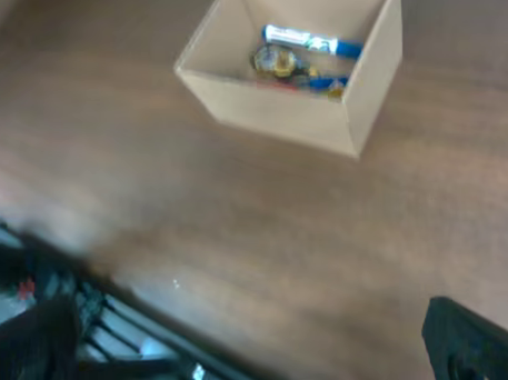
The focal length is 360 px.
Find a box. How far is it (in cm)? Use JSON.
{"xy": [347, 9], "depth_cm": 37.7}
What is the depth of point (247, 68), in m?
0.483
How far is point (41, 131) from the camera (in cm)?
60.3
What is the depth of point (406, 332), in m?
0.297
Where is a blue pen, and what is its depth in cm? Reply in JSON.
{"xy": [290, 37], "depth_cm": 43.9}
